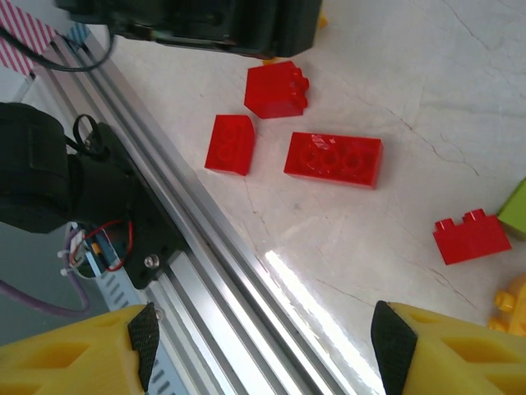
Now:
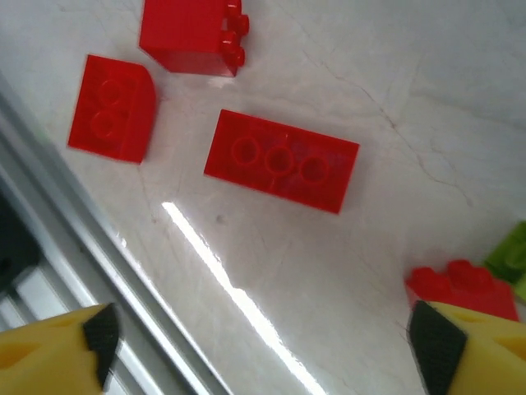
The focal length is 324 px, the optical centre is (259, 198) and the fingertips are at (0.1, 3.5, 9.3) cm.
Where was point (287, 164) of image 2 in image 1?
[335, 159]
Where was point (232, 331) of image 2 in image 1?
[308, 286]
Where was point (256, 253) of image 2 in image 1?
[322, 226]
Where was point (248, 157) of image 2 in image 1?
[311, 158]
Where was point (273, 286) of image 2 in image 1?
[336, 249]
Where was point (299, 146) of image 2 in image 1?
[342, 146]
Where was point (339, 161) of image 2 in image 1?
[369, 152]
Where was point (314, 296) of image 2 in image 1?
[366, 254]
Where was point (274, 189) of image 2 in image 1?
[328, 176]
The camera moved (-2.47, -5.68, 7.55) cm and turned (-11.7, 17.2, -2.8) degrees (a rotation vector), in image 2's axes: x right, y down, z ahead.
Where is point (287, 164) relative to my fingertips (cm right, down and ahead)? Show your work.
In image 1: (335, 159)
Lens distortion: small
Corrected for the turn = (335, 159) rotated by (11.7, -17.2, 2.8) degrees = (241, 92)
Shift in y = 92 − 164 = -72 px
Pixels from centre = 92 − 198 = -106 px
Depth = (focal length × move down − pixels from centre × move ahead) ÷ shift = (324 × (-5.68) − (-106) × 7.55) ÷ (-72) = (-1840.32 − (-800.3)) ÷ (-72) = -1040.02 ÷ (-72) = 14.4 cm
Right of the camera = (x − centre x) × depth ÷ focal length = (287 − 259) × 14.4 ÷ 324 = 1.2 cm
Down from the camera = (y − centre y) × depth ÷ focal length = (164 − 198) × 14.4 ÷ 324 = -1.5 cm
Offset = (right, down, depth) − fingertips = (1.2, -1.5, 14.4) − (0.1, 3.5, 9.3) = (1.1, -5.0, 5.1) cm
If I closed now, would that point be between the fingertips? no
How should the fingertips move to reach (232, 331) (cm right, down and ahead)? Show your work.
In image 1: (308, 286)
Lens distortion: small
Corrected for the turn = (308, 286) rotated by (11.7, -17.2, 2.8) degrees = (207, 217)
Shift in y = 217 − 331 = -114 px
Pixels from centre = 217 − 198 = 19 px
Depth = (focal length × move down − pixels from centre × move ahead) ÷ shift = (324 × (-5.68) − 19 × 7.55) ÷ (-114) = (-1840.32 − 143.45) ÷ (-114) = -1983.77 ÷ (-114) = 17.4 cm
Right of the camera = (x − centre x) × depth ÷ focal length = (232 − 259) × 17.4 ÷ 324 = -1.4 cm
Down from the camera = (y − centre y) × depth ÷ focal length = (331 − 198) × 17.4 ÷ 324 = 7.1 cm
Offset = (right, down, depth) − fingertips = (-1.4, 7.1, 17.4) − (0.1, 3.5, 9.3) = (-1.5, 3.6, 8.1) cm
If I closed now, would that point be between the fingertips? no
